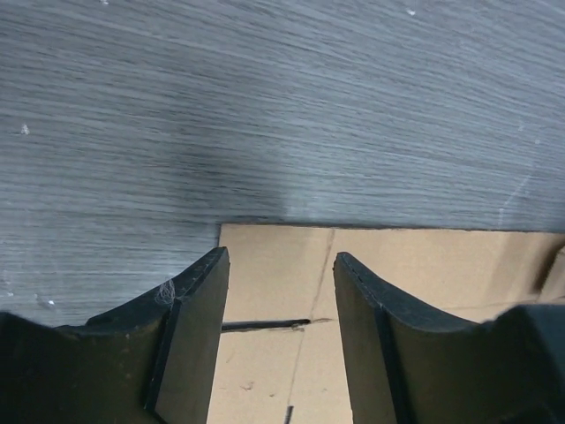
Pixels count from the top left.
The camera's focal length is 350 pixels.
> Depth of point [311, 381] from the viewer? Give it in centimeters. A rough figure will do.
The estimated depth of point [311, 381] from the camera is 22 centimeters.
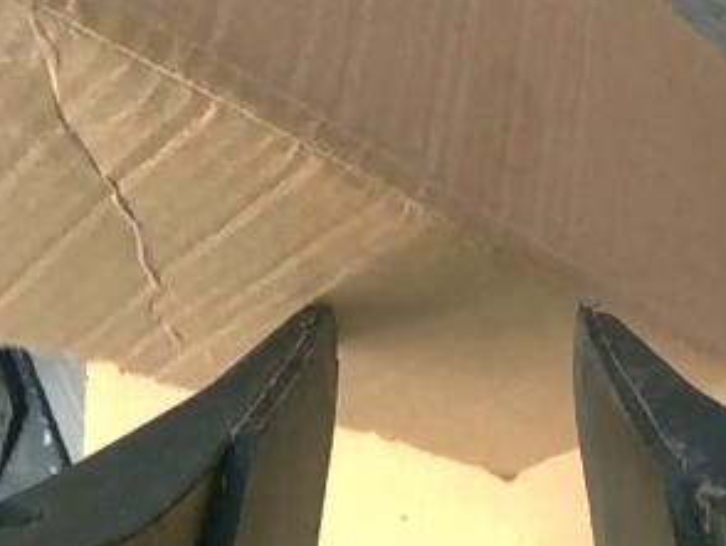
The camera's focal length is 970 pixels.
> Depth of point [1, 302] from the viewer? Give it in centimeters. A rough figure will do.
The estimated depth of point [1, 302] from the camera is 14 centimeters.
